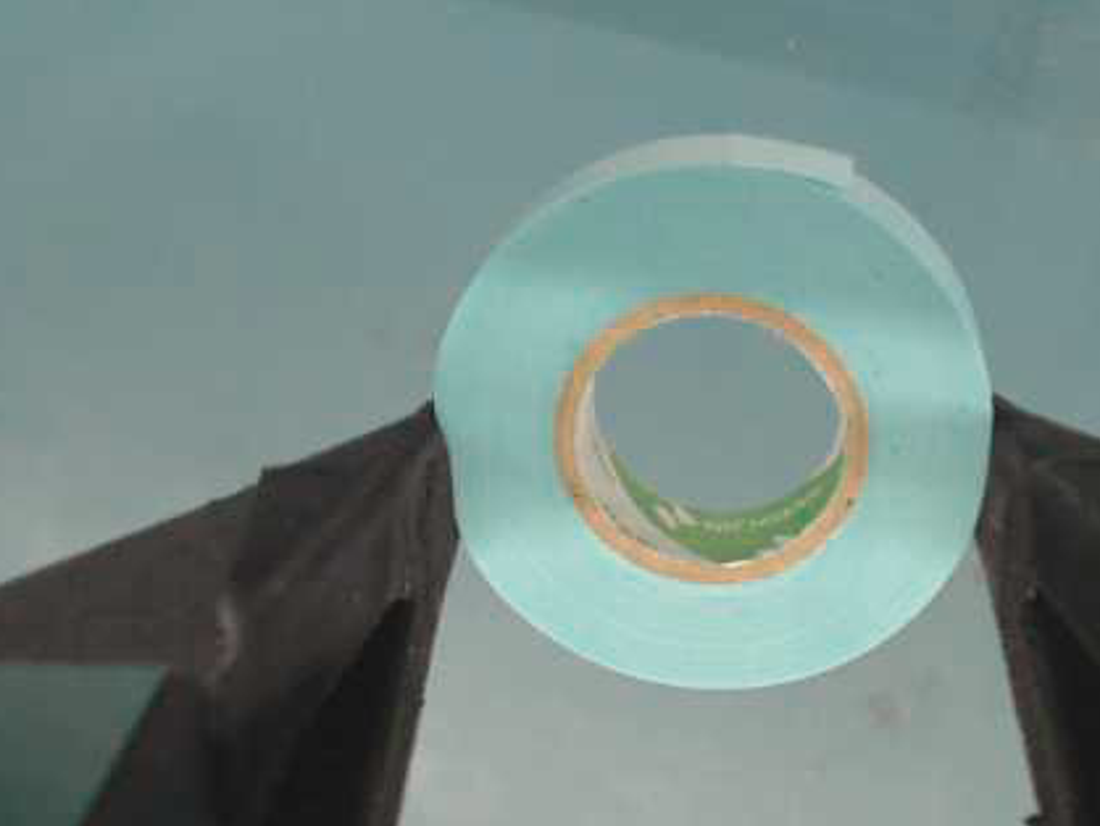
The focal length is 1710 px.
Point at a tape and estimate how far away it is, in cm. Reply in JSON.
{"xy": [761, 232], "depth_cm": 14.9}
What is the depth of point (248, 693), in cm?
10.0
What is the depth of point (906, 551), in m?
0.16
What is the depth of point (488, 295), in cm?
15.4
